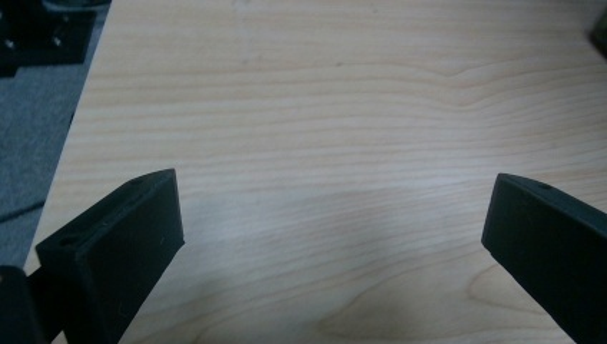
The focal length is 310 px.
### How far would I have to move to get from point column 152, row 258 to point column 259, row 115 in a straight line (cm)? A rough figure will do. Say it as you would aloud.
ten centimetres

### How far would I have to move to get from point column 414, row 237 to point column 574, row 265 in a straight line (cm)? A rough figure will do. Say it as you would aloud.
six centimetres

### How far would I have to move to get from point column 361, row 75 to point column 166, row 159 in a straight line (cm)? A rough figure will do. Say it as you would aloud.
twelve centimetres

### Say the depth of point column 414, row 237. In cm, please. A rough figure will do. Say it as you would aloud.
thirteen centimetres

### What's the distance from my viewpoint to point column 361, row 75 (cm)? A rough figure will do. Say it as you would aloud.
eighteen centimetres

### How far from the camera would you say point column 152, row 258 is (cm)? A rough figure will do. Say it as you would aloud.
eight centimetres

